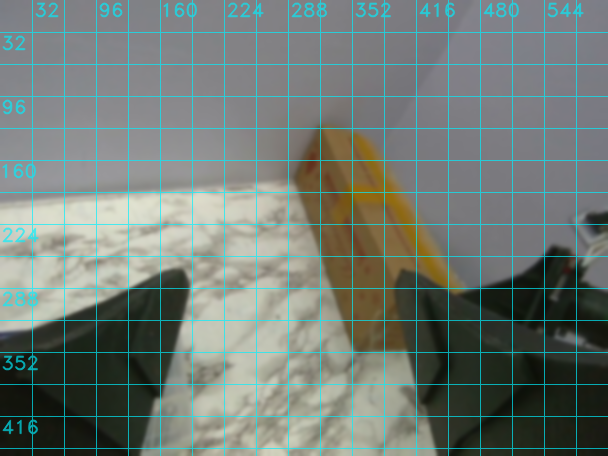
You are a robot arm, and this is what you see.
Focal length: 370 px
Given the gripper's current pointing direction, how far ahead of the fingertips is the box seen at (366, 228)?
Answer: 292 mm
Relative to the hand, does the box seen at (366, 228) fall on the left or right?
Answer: right
